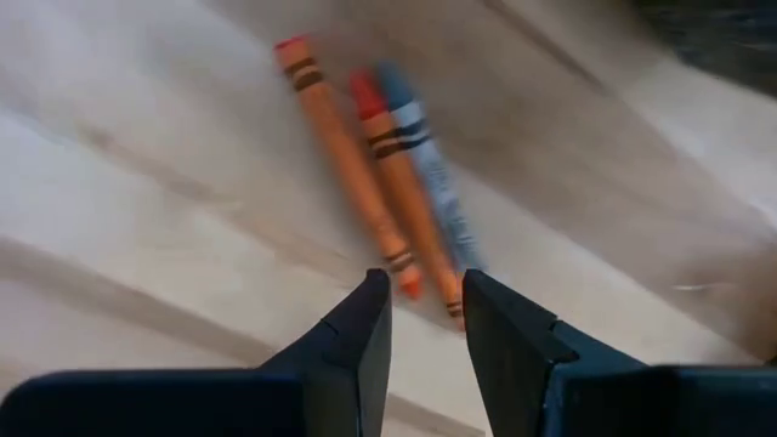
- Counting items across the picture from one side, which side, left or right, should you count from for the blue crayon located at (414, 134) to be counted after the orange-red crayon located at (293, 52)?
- left
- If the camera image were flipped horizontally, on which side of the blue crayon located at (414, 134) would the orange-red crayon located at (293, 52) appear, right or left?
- right
